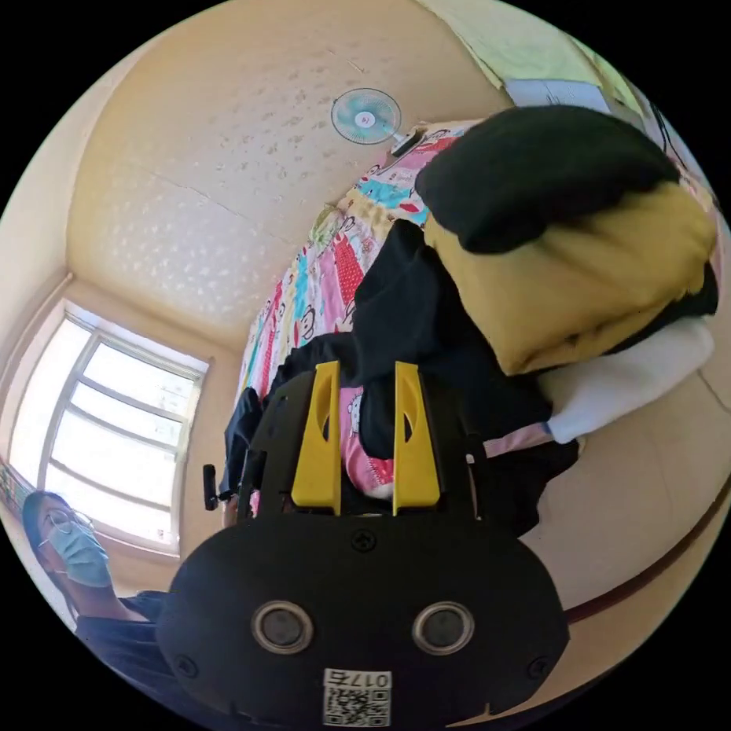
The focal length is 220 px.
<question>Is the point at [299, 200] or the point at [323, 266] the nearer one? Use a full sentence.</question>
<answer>Between the point at [299, 200] and the point at [323, 266], the one that comes first in depth is the point at [323, 266].</answer>
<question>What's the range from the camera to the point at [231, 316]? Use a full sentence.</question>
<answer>Seen from the camera, the point at [231, 316] lies at a depth of 2.45 metres.</answer>
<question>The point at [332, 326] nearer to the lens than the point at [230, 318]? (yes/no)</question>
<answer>yes</answer>
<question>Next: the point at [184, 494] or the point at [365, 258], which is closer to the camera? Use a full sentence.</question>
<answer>Between the point at [184, 494] and the point at [365, 258], the one more in the foreground is the point at [365, 258].</answer>
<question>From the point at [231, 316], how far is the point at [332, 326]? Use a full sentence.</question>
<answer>The 3D distance between the point at [231, 316] and the point at [332, 326] comes to 2.26 metres.</answer>
